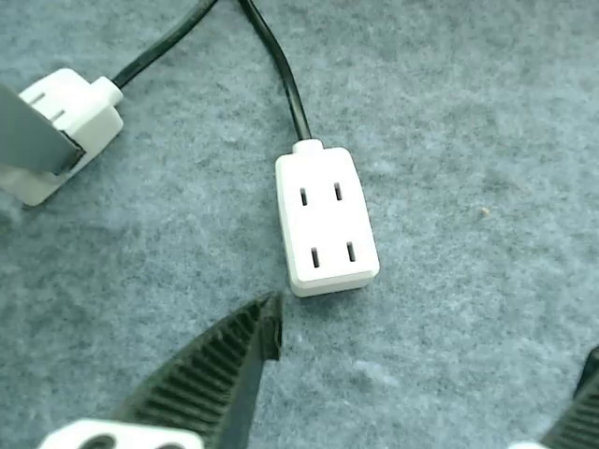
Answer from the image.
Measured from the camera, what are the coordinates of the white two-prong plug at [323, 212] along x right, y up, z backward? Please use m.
0.004, 0.004, -0.143
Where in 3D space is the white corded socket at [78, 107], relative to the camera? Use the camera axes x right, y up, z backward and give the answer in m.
-0.085, 0.043, -0.155
